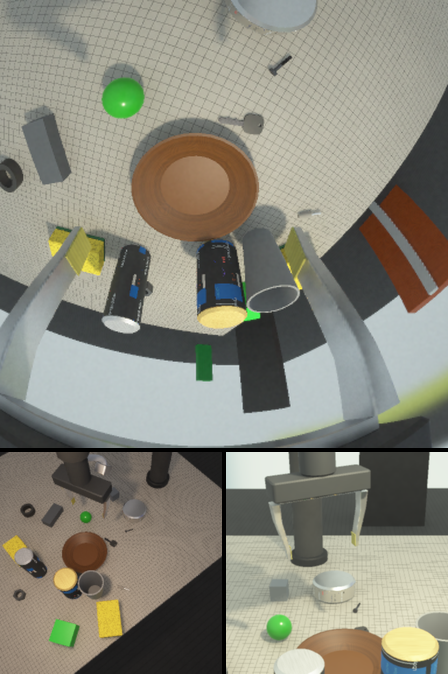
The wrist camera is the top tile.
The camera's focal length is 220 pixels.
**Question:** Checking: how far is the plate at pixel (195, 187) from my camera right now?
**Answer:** About 26.6 cm

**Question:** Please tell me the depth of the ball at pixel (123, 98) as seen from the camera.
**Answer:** About 15.3 cm

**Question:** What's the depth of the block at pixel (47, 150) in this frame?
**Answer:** About 18.1 cm

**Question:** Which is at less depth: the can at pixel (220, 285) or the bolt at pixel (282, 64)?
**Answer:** The bolt

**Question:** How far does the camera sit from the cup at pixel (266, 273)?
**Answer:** About 25.6 cm

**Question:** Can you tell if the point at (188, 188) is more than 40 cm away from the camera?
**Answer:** No

